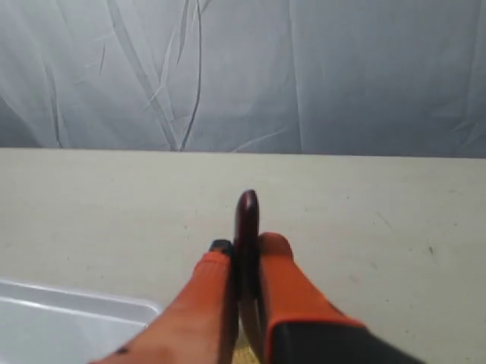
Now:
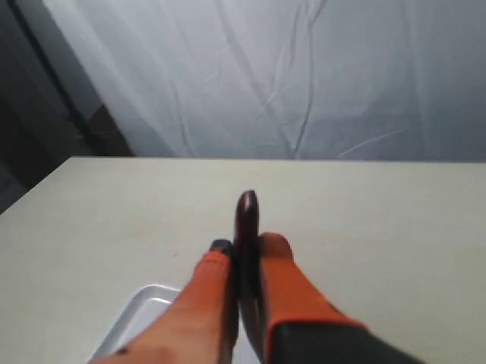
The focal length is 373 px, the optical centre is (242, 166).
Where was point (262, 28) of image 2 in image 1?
[149, 13]
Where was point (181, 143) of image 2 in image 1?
[54, 138]
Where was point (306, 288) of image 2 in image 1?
on the gripper
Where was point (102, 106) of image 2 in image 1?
out of view
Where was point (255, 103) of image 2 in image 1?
[141, 96]
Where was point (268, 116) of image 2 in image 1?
[154, 111]
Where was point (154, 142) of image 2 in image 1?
[22, 136]
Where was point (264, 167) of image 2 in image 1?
[144, 157]
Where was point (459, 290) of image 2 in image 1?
[321, 259]
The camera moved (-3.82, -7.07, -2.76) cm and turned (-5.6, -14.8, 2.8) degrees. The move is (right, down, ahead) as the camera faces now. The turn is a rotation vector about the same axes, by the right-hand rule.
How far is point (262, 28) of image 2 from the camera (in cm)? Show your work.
Same point in image 1: (149, 13)
Lens distortion: small
With the camera's turn undone = (149, 13) rotated by (5.6, 14.8, -2.8) degrees = (237, -23)
Disparity in y = -23 − 28 = -51 px
Pixels from centre = -23 − 166 = -189 px
Depth = (focal length × move down − pixels from centre × move ahead) ÷ disparity = (373 × (-7.07) − (-189) × (-2.76)) ÷ (-51) = (-2637.11 − 521.64) ÷ (-51) = -3158.75 ÷ (-51) = 61.9 cm
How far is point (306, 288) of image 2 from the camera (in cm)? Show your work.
Same point in image 1: it moves with the camera, so can't triangulate
Estimated depth ≈ 8.5 cm
